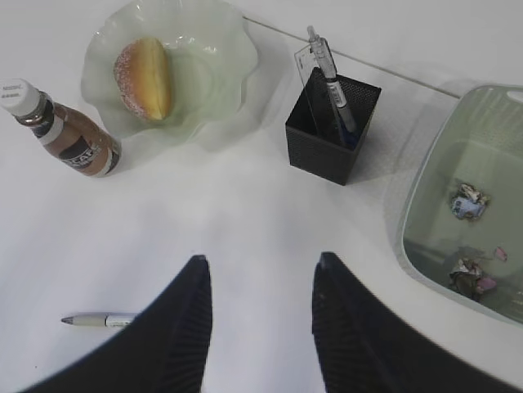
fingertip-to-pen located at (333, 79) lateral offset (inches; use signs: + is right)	3.1
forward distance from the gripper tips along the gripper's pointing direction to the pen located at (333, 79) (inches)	11.8
